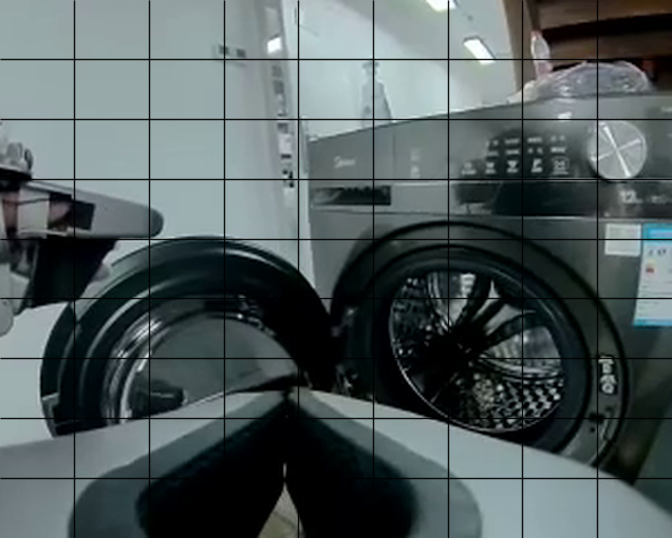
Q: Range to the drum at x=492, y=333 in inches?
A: 35.6 inches
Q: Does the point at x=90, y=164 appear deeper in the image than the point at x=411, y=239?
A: yes
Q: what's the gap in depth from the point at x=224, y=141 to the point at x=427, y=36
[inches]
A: 69.1 inches
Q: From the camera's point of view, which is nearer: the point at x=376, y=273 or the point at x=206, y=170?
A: the point at x=376, y=273
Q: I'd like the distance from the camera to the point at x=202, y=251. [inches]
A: 18.1 inches
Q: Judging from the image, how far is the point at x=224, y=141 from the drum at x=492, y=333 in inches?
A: 56.8 inches
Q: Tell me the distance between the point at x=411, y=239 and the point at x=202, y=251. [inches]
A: 12.1 inches
